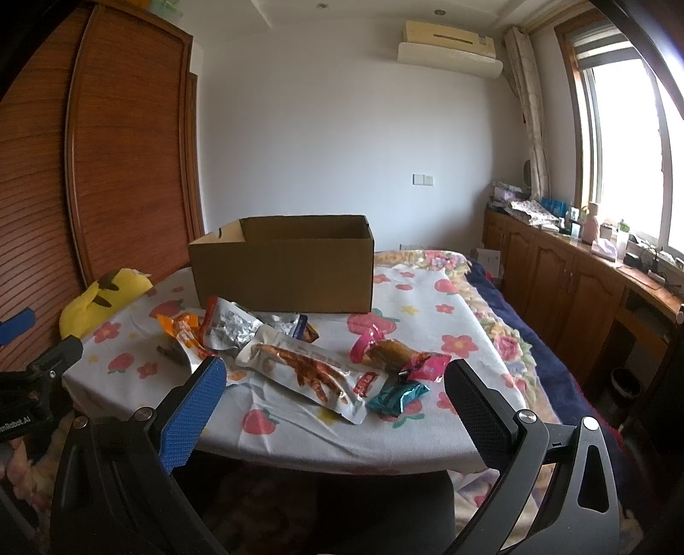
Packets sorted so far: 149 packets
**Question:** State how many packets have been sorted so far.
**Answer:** So far, 149 packets have been sorted.

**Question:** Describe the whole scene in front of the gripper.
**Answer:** A cardboard box and a pile of shiny packets sit on a white cloth printed with fruit and flowers, with dark gripper jaws in the foreground. The room has a pale wall with an air conditioner, reddish-brown wooden panels on the left, and a wooden cabinet by a bright window on the right. A yellow plush-looking item lies at the left edge of the cloth.

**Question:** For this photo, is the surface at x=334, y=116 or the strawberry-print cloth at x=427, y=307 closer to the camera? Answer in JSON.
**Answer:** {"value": "strawberry-print cloth at x=427, y=307"}

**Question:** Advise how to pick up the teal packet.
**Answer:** Pinch it gently without crushing it.

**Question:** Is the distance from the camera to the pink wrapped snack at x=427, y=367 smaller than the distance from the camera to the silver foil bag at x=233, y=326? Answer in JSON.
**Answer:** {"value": true}

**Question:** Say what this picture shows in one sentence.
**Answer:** It shows a room where several packaged items and a brown cardboard box rest on a patterned cloth in front of robot gripper jaws.

